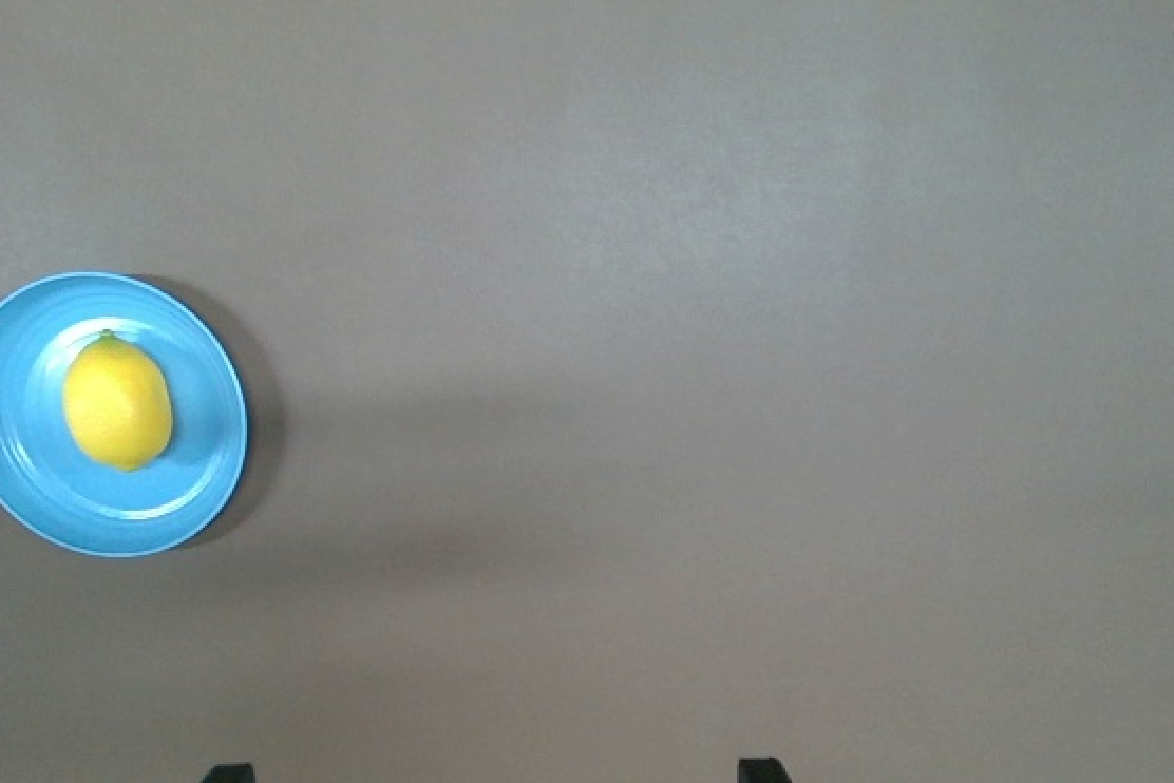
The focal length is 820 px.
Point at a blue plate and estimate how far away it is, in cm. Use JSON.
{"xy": [91, 507], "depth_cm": 57.8}
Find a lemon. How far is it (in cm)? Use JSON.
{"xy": [115, 395], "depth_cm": 51.4}
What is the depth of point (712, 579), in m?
0.598
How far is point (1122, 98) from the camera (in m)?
0.526
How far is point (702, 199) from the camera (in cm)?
54.3
